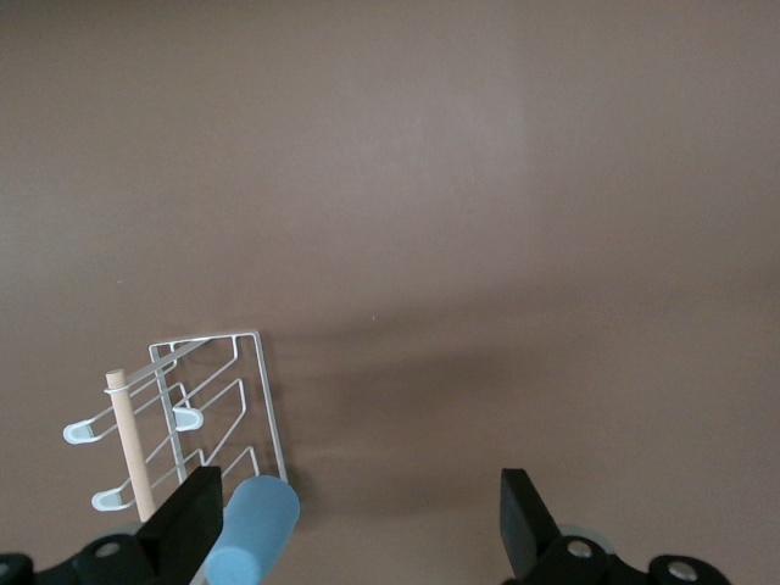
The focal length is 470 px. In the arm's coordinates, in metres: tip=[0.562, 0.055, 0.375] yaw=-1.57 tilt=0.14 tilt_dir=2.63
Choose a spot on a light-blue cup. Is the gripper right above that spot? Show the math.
Light-blue cup: at (263, 506)
Spot straight below the gripper: (407, 284)
Error right in the picture ≈ -0.131 m
Error up in the picture ≈ -0.186 m
Picture right, in the arm's axes = (cos(yaw), sin(yaw)) = (cos(-1.57), sin(-1.57)) = (0.001, -1.000)
Picture up, in the arm's axes = (-sin(yaw), cos(yaw)) = (1.000, 0.001)
Move = error right * picture right + error up * picture up = -0.131 * (0.001, -1.000) + (-0.186) * (1.000, 0.001) = (-0.186, 0.131) m
New position = tip + move = (0.562, 0.055) + (-0.186, 0.131) = (0.376, 0.186) m
Length of the move = sqrt((-0.186)^2 + 0.131^2) = 0.228 m
Lined up (within 0.02 m)? 0.228 >= 0.02, so no
